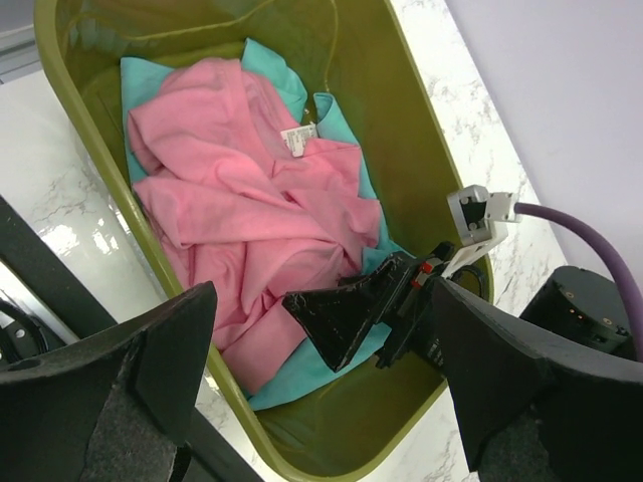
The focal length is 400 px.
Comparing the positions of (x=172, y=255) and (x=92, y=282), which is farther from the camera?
(x=92, y=282)

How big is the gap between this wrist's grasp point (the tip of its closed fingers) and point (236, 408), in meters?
0.123

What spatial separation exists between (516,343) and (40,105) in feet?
1.315

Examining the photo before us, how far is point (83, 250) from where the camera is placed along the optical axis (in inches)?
13.35

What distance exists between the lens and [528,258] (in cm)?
74.9

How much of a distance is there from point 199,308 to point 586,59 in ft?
2.364

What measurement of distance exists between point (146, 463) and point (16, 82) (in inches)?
14.40

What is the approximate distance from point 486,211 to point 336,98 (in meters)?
0.230

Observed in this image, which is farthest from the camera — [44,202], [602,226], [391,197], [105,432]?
[602,226]

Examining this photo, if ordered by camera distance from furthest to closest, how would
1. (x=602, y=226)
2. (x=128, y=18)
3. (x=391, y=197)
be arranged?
(x=602, y=226)
(x=391, y=197)
(x=128, y=18)

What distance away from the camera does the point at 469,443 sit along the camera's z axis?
0.371 feet

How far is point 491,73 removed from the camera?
0.708 m

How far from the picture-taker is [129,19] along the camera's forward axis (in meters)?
0.296

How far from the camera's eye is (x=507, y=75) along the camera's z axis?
69.3cm

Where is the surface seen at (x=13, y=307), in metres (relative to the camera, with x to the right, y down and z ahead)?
(-0.245, 0.051, 0.304)

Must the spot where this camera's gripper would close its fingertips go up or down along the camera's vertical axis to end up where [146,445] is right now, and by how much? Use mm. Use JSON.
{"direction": "down", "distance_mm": 29}

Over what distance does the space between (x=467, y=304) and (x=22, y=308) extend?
1.135 ft

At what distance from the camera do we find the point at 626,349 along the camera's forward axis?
0.689 ft

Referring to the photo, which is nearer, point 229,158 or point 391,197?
point 229,158

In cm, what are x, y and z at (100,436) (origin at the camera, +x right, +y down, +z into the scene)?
(-4.3, 3.7, 7.4)

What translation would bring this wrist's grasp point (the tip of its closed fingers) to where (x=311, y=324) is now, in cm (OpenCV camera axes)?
(-1.0, 4.7, 16.4)

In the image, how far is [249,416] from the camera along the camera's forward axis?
0.233 m

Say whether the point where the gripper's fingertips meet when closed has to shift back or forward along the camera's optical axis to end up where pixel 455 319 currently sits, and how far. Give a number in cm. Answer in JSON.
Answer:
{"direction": "back", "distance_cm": 2.6}

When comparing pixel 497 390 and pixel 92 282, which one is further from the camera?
pixel 92 282

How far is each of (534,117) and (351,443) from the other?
661 millimetres

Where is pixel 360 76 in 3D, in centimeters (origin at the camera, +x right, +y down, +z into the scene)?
(3.3, -16.6, 39.2)

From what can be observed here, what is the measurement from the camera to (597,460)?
0.205 feet
